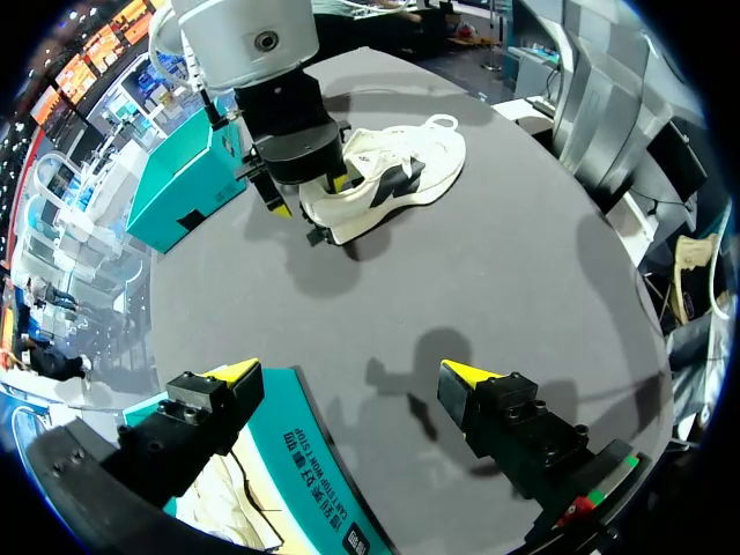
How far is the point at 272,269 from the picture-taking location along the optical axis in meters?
0.39

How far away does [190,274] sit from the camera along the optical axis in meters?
0.43

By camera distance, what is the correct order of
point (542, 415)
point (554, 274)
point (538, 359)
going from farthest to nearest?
point (554, 274) → point (538, 359) → point (542, 415)

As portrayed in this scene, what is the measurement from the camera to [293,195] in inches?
17.04

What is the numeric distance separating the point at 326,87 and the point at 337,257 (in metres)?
0.61

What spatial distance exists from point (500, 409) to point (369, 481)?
29.8cm

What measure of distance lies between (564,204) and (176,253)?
0.83 m

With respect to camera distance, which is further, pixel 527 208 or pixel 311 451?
pixel 527 208

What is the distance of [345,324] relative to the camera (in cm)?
32.9

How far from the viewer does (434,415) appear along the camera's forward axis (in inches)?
10.33

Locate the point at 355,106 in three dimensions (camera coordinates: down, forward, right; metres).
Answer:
(-0.425, 0.507, -0.017)

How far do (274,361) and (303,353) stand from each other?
0.164 ft

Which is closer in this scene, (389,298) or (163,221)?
(389,298)

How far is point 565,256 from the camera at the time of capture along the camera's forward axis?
286 mm

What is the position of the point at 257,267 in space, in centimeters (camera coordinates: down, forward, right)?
(-1.6, 39.5, -18.1)

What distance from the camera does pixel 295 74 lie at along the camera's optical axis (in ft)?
0.45

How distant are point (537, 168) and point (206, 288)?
68.2 cm

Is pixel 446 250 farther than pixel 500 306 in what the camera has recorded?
Yes

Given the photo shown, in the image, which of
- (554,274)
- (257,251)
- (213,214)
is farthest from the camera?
(213,214)

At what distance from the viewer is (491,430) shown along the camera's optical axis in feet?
0.20

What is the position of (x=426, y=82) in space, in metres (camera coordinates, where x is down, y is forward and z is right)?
(-0.538, 0.503, 0.177)

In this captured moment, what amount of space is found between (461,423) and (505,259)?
29.3cm

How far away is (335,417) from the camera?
28.6 centimetres
